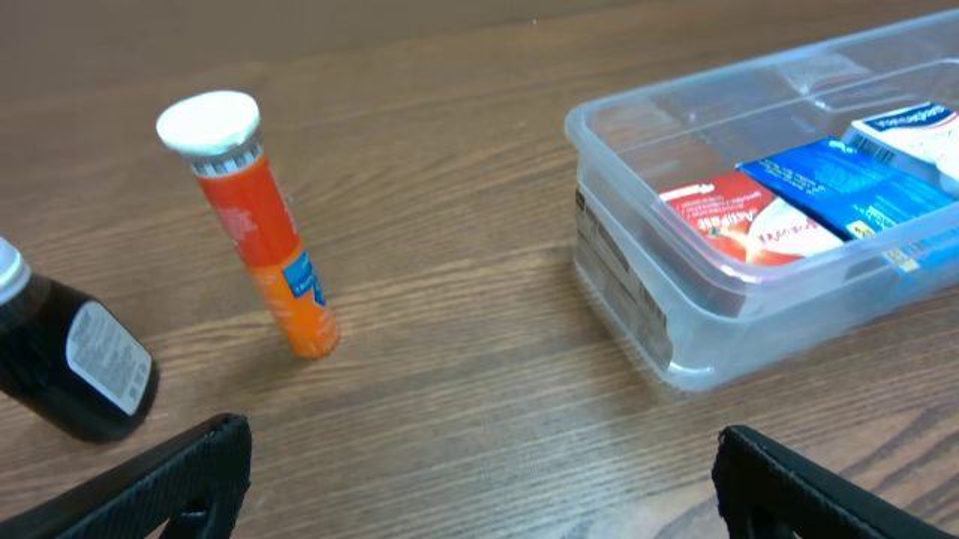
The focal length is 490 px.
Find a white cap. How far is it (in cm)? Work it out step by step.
Position in the image: (207, 122)
Endpoints: (160, 137), (258, 112)
Span in the image = √((258 - 160)² + (137 - 112)²) = 101 px
Physical span ≈ 3.3 cm
Depth = focal length · physical span / span in the image = 490 · 3.3 / 101 = 16.0 cm
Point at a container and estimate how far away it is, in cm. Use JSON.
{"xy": [664, 135], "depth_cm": 27.8}
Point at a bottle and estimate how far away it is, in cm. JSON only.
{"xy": [78, 369], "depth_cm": 20.5}
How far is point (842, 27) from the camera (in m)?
0.529
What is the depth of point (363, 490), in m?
0.217
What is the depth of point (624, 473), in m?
0.217
